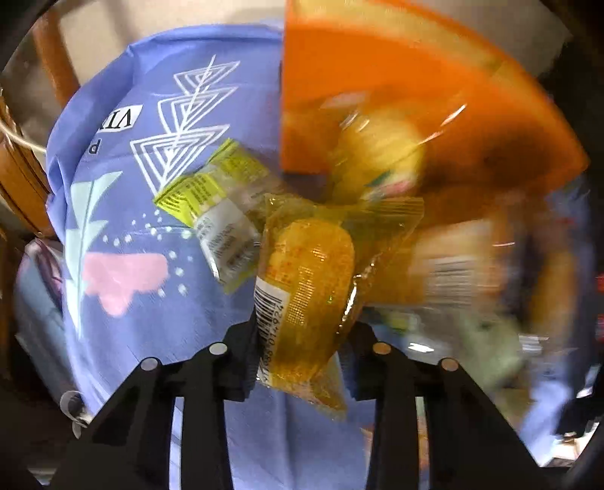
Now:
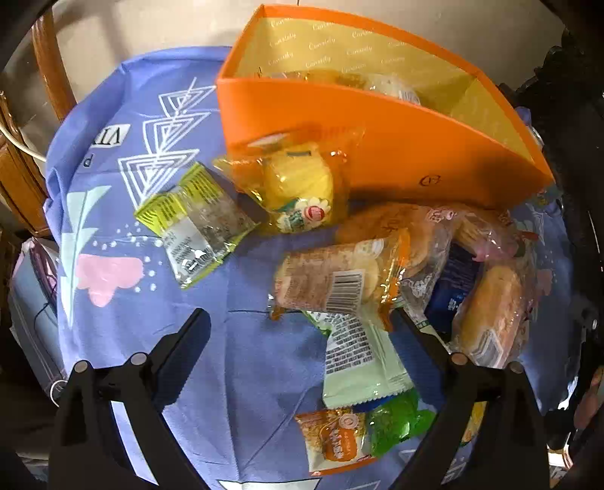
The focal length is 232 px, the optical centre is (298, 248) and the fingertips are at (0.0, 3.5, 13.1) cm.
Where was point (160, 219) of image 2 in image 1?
[191, 203]
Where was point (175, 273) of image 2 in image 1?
[213, 270]
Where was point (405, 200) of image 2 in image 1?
[466, 181]
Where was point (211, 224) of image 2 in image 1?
[260, 206]
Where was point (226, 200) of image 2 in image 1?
[272, 179]
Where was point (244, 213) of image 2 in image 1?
[297, 193]
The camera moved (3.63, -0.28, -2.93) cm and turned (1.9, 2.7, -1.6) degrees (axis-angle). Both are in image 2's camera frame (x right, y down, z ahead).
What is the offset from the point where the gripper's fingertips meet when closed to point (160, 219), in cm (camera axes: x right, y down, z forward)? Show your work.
In image 1: (191, 203)
Lens distortion: too large to triangulate
Depth ≈ 15.7 cm
Right of the camera ≈ -10.8 cm
Down from the camera ≈ -2.2 cm
From the fingertips = (right, down, depth) - fingertips = (-10.8, -2.2, 15.7) - (0.0, 3.5, 13.1) = (-10.8, -5.7, 2.6) cm
Between the fingers? no
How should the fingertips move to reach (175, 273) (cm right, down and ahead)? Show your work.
In image 1: (213, 270)
Lens distortion: too large to triangulate
Depth ≈ 15.5 cm
Right of the camera ≈ -9.2 cm
Down from the camera ≈ 1.9 cm
From the fingertips = (right, down, depth) - fingertips = (-9.2, 1.9, 15.5) - (0.0, 3.5, 13.1) = (-9.2, -1.6, 2.4) cm
Between the fingers? no
